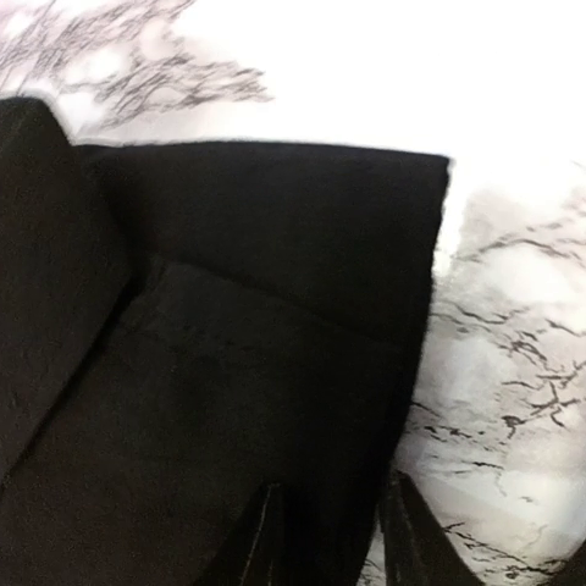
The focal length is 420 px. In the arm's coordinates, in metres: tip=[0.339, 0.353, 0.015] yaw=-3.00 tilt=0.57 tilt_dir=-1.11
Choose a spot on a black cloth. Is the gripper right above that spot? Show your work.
Black cloth: pixel (188, 368)
Going straight down, the gripper lands at: (330, 501)
Error right in the picture ≈ -0.036 m
Error up in the picture ≈ 0.033 m
Picture right, in the arm's axes = (cos(yaw), sin(yaw)) = (cos(-3.00), sin(-3.00)) = (-0.990, -0.141)
Picture up, in the arm's axes = (-sin(yaw), cos(yaw)) = (0.141, -0.990)
Move = error right × picture right + error up × picture up = -0.036 × (-0.990, -0.141) + 0.033 × (0.141, -0.990) = (0.040, -0.028) m
Target = tip + move = (0.339, 0.353) + (0.040, -0.028) = (0.379, 0.325) m
Distance to move = √(0.040² + (-0.028)²) = 0.049 m
Lined up (within 0.02 m)? 0.049 ≥ 0.02, so no
